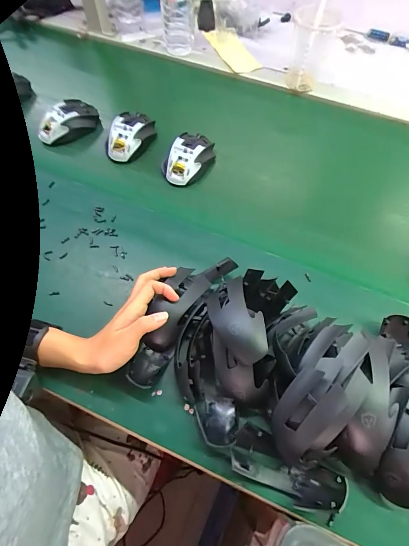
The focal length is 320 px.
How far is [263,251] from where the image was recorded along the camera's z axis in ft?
1.636

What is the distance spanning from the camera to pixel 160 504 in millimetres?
924

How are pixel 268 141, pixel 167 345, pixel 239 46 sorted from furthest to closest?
pixel 239 46, pixel 268 141, pixel 167 345

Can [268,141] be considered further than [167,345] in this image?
Yes

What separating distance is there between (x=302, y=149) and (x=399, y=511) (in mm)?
582

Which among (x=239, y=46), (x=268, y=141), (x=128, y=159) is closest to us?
(x=128, y=159)

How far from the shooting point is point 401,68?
74.7 cm

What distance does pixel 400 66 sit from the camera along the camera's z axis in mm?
748

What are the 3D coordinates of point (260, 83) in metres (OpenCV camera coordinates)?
(0.122, -0.413, 0.705)

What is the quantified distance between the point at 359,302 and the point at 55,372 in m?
0.432

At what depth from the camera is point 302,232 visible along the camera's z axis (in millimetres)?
542

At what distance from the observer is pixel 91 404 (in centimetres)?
39.1

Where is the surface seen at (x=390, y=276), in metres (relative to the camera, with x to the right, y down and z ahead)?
(0.284, 0.005, 0.494)

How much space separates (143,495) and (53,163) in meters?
0.586

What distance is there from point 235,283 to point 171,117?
42.8 cm

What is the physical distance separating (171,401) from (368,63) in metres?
0.850

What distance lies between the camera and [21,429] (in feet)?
0.965

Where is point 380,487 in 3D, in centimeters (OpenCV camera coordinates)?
(19.1, 23.3, 35.1)

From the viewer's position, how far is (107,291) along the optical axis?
45.9cm

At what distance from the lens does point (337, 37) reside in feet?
2.444

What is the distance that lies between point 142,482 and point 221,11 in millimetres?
1025

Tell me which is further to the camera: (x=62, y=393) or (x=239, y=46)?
(x=239, y=46)

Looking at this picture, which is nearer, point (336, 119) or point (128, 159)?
point (128, 159)
